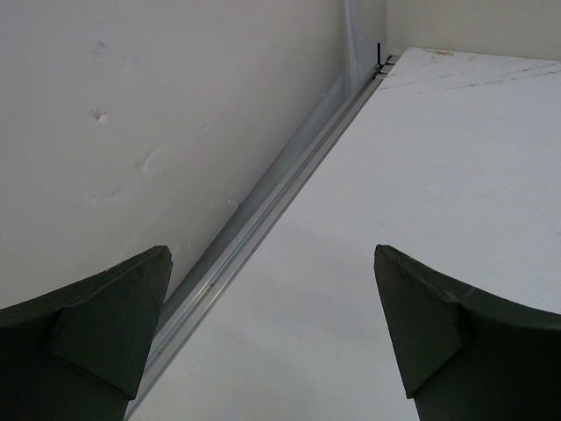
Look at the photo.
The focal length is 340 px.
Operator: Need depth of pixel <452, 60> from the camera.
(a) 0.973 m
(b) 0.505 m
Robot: (b)
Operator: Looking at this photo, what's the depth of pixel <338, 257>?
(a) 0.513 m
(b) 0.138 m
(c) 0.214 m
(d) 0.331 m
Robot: (d)
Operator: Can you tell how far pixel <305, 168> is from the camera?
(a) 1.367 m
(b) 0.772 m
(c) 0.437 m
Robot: (c)
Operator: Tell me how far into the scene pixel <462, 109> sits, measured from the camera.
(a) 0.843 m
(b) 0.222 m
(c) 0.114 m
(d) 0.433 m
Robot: (d)
